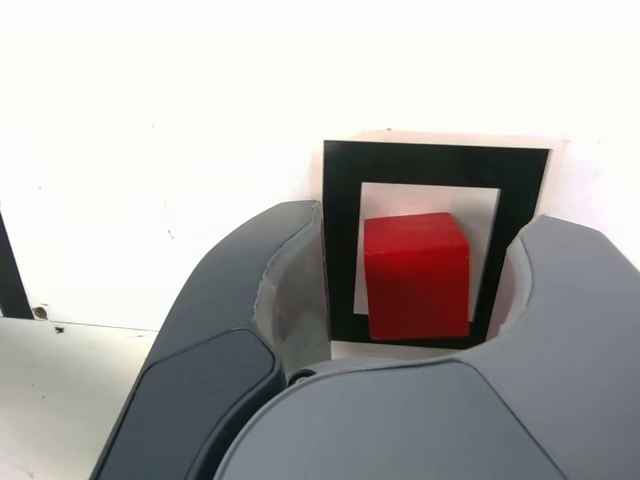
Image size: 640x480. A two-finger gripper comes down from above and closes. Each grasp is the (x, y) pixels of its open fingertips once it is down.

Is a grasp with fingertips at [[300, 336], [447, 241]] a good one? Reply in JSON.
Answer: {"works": false, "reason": "finger_hits_object"}

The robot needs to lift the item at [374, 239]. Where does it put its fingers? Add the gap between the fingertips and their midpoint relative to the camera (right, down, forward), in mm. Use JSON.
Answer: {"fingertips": [[341, 269], [481, 259]], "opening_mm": 63, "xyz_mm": [43, 11, 180]}

